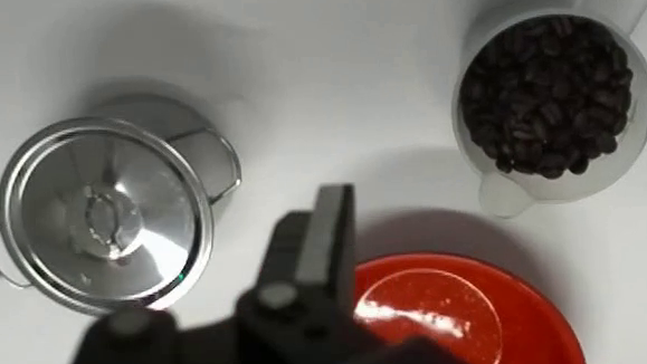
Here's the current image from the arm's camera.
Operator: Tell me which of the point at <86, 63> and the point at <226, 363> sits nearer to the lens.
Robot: point at <226, 363>
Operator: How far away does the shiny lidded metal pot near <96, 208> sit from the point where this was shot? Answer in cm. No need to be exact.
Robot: 39
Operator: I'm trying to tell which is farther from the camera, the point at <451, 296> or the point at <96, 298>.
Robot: point at <451, 296>
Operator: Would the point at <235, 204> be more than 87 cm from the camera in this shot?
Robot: no
